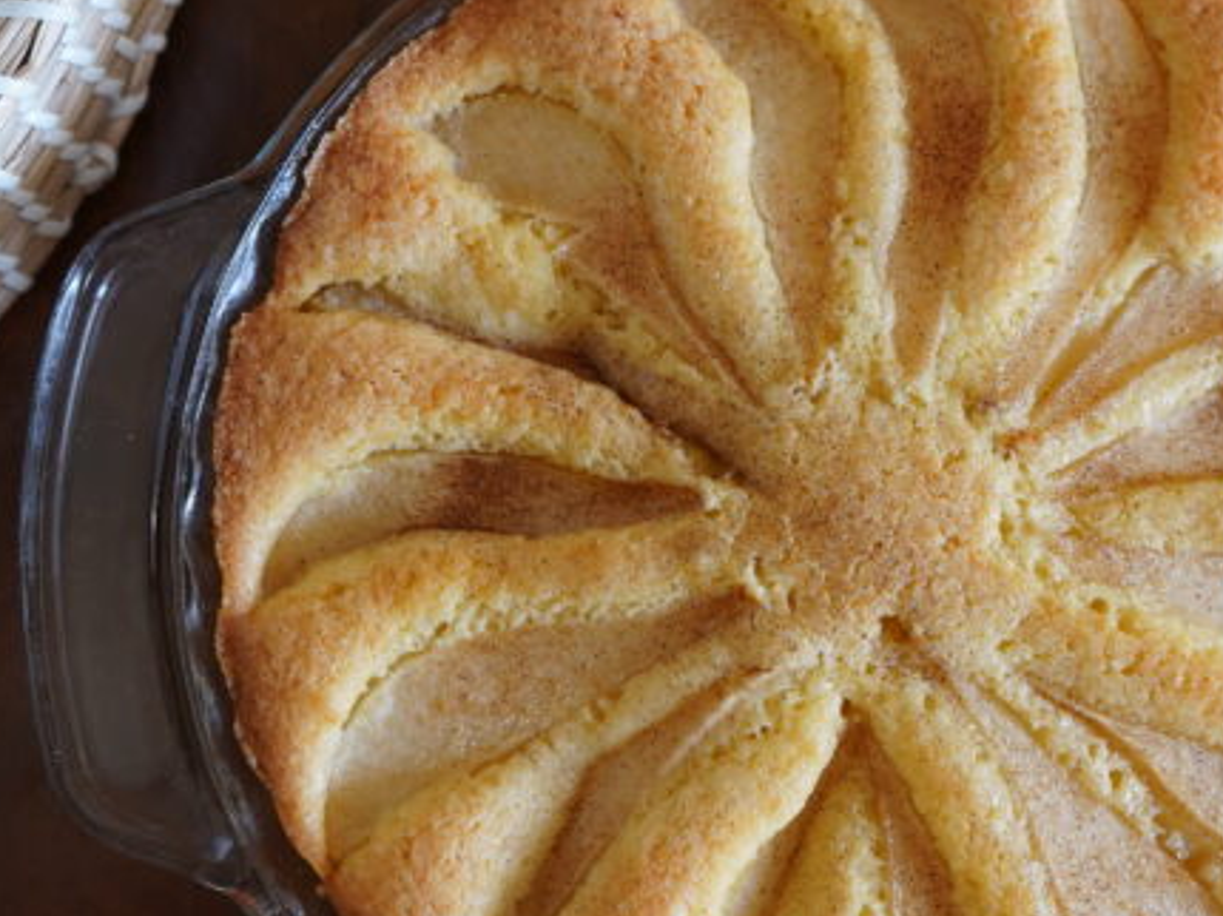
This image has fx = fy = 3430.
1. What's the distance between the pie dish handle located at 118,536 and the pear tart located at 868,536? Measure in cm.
13.8 cm.
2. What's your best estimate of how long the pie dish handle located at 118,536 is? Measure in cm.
11.1 cm.
